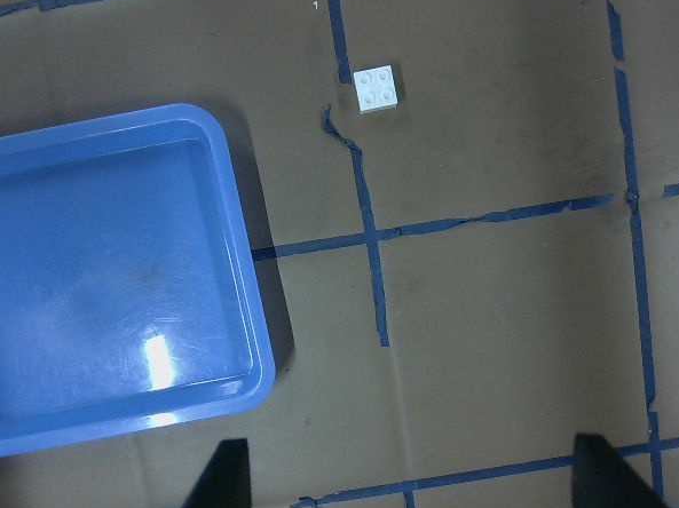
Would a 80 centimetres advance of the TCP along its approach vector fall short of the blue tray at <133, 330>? nope
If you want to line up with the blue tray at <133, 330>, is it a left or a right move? left
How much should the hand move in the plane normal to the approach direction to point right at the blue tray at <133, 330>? left: 22.4 centimetres, down: 4.3 centimetres
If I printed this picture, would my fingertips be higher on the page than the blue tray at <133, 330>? nope
